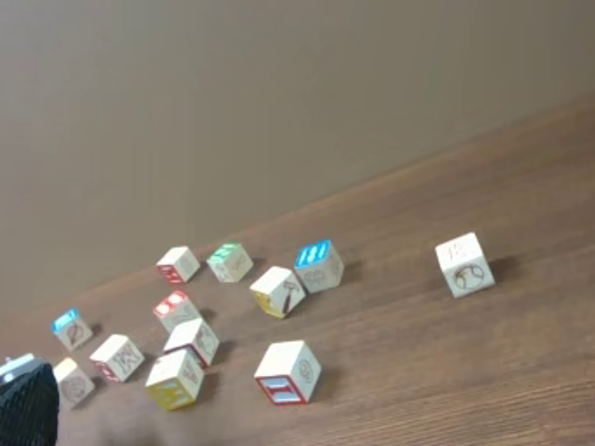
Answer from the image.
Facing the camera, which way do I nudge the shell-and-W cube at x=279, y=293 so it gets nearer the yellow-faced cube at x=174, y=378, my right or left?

right

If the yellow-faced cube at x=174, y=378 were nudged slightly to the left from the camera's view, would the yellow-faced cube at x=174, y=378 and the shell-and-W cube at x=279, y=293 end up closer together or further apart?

further apart

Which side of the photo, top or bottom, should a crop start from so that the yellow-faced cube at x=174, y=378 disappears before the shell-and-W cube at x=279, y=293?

bottom

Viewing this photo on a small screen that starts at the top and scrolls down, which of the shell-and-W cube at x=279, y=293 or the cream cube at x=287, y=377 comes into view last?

the cream cube

